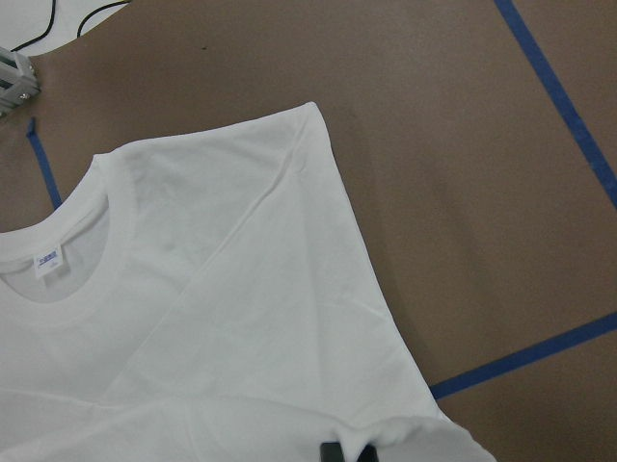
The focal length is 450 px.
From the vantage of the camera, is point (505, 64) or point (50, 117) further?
point (50, 117)

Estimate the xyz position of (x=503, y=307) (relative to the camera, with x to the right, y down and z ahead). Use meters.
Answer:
(0.131, 0.053, 0.302)

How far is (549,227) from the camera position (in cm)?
29.8

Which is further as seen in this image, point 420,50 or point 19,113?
point 19,113

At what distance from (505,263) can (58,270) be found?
369 mm

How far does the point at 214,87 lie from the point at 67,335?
0.820 ft

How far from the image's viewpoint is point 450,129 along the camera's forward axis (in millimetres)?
320

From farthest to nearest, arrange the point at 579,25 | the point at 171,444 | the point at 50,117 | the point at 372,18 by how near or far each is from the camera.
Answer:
the point at 50,117
the point at 372,18
the point at 579,25
the point at 171,444

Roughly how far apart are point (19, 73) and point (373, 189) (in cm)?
33.0

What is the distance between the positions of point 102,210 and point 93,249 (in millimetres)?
36

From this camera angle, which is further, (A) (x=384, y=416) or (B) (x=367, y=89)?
(B) (x=367, y=89)

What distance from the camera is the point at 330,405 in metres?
0.32

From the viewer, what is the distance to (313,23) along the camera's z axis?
354 millimetres

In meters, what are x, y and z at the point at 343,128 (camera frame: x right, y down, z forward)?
(0.026, -0.077, 0.341)

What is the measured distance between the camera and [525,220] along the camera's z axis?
30.2 centimetres

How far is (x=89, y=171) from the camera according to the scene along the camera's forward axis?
396mm

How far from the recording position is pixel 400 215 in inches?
12.77

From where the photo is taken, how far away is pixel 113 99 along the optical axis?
397 millimetres

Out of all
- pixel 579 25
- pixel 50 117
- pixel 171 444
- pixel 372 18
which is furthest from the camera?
pixel 50 117

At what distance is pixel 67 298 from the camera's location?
0.39m

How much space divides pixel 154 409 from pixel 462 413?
0.656 ft

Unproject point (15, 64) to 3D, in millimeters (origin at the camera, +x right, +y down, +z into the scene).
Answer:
(-263, -149, 397)

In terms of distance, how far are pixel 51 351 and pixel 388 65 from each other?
372 mm
